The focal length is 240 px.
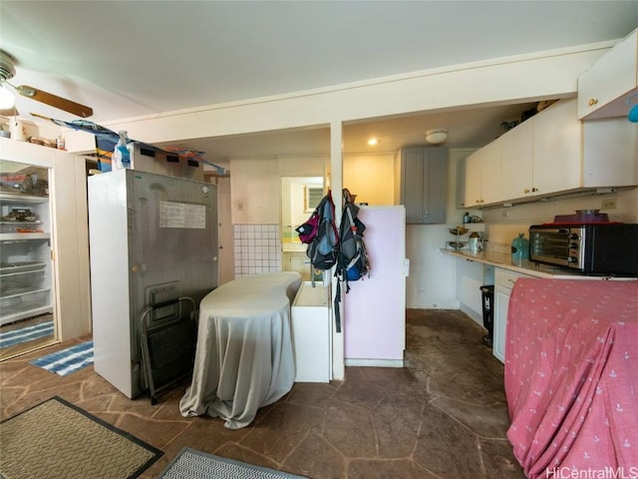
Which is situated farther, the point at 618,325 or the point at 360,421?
the point at 360,421

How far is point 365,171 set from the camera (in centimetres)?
364

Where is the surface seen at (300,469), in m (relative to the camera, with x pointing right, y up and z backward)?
(-0.10, -1.23, -1.29)

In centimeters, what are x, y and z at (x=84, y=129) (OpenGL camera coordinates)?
(-169, 79, -173)

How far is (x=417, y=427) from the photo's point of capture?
1.56 metres

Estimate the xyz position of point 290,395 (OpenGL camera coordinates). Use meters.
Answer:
(-0.22, -1.21, -1.86)

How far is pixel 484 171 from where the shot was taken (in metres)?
2.84

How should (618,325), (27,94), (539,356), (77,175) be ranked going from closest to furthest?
(618,325), (539,356), (27,94), (77,175)

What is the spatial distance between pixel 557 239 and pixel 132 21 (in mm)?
3105

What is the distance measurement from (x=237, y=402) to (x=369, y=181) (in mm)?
3139

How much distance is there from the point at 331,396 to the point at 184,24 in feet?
8.50

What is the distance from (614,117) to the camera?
5.17 feet

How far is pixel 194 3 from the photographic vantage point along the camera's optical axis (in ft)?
3.93

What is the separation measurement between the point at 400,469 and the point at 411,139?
3158mm

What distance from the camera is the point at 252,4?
1.21 metres

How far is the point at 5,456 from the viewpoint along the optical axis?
4.46 feet

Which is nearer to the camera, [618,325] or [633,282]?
[618,325]

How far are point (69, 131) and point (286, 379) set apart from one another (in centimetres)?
350

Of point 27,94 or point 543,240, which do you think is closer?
point 27,94

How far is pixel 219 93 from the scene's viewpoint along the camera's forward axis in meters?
2.03

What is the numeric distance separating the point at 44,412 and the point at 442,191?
14.5 feet

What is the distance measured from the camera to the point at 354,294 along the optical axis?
226cm

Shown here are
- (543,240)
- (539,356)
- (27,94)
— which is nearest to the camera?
(539,356)
